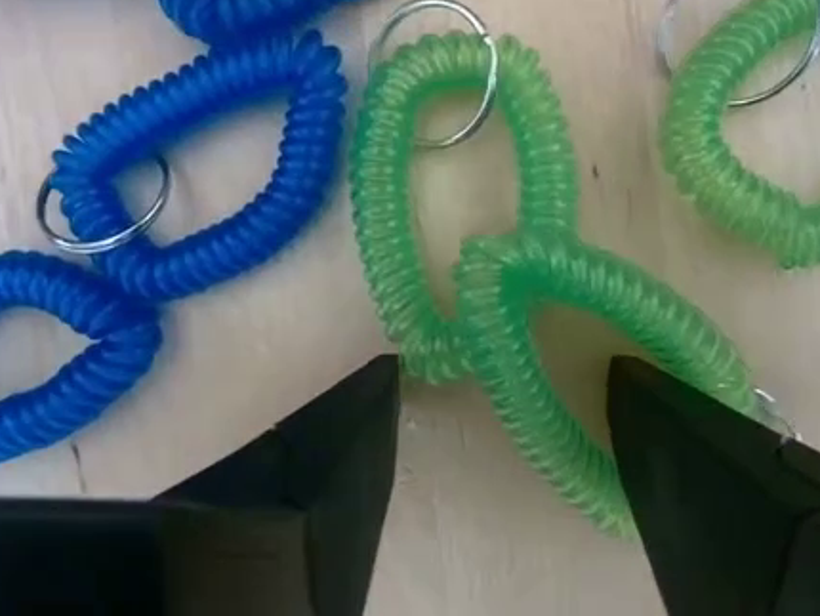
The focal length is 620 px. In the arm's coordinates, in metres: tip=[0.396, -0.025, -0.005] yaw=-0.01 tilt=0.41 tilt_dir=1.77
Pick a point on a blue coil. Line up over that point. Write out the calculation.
Blue coil: pixel (266, 2)
Spot straight below the gripper: (491, 386)
Offset right in the picture: about -0.039 m
Offset up in the picture: about 0.067 m
Picture right, in the arm's axes = (cos(yaw), sin(yaw)) = (cos(-0.01), sin(-0.01)) = (1.000, -0.010)
Picture up, in the arm's axes = (-sin(yaw), cos(yaw)) = (0.010, 1.000)
Move = offset right * picture right + offset up * picture up = -0.039 * (1.000, -0.010) + 0.067 * (0.010, 1.000) = (-0.038, 0.067) m
Target = tip + move = (0.396, -0.025) + (-0.038, 0.067) = (0.358, 0.042) m
Length of the move = sqrt((-0.038)^2 + 0.067^2) = 0.077 m
Lined up to begin with (within 0.02 m)? 0.077 >= 0.02, so no
